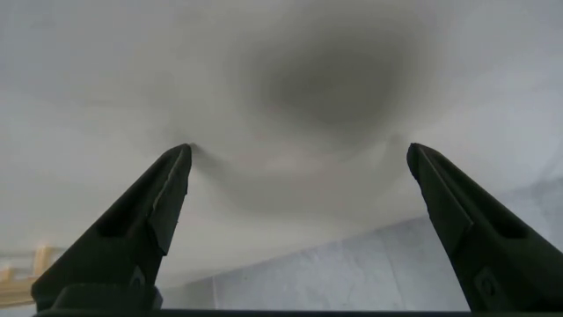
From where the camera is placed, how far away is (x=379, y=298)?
1.905 ft

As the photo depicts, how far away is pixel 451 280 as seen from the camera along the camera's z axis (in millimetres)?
527
